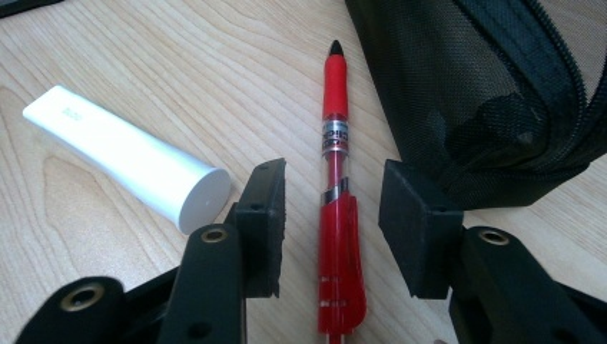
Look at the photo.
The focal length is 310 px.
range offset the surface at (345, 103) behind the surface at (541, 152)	2.5 inches
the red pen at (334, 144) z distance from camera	4.8 inches
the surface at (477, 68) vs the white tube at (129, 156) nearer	the surface at (477, 68)
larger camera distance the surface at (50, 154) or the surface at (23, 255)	the surface at (50, 154)
